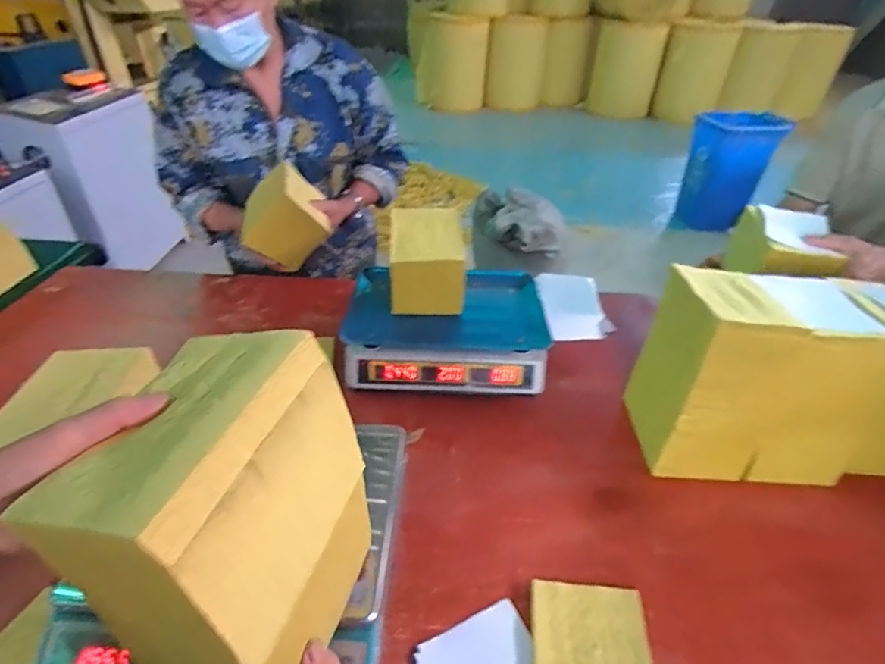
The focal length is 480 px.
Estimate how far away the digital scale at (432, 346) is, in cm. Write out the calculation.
Endpoints: (338, 331), (551, 336)
Physical size ≈ 37.3 cm
Size in the image = √((551 - 338)² + (336 - 331)²) = 213 px
Distance = focal length × physical size / size in the image = 480 × 37.3 / 213 = 84.1 cm
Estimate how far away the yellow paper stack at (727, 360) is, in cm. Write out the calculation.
Endpoints: (746, 274), (670, 477)
Physical size ≈ 30.3 cm
Size in the image = √((746 - 670)² + (477 - 274)²) = 217 px
Distance = focal length × physical size / size in the image = 480 × 30.3 / 217 = 67.0 cm
